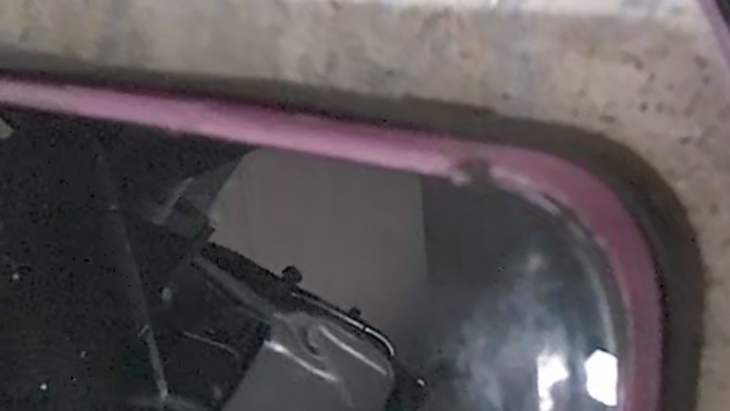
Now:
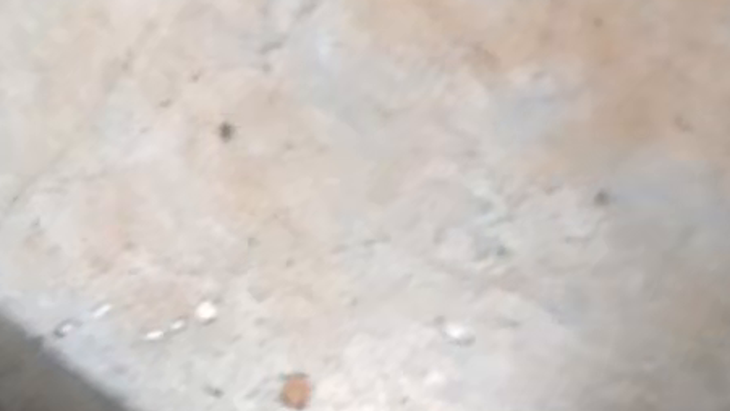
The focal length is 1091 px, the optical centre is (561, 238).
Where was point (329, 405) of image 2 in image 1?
out of view
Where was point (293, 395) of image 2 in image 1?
out of view
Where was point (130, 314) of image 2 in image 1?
out of view
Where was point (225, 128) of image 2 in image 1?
out of view
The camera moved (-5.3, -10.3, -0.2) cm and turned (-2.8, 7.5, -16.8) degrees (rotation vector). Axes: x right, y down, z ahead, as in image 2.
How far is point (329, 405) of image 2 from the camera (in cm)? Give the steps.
In image 1: out of view, so can't triangulate
Estimated depth ≈ 10.8 cm
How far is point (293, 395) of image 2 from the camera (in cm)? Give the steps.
In image 1: out of view, so can't triangulate
Estimated depth ≈ 10.9 cm
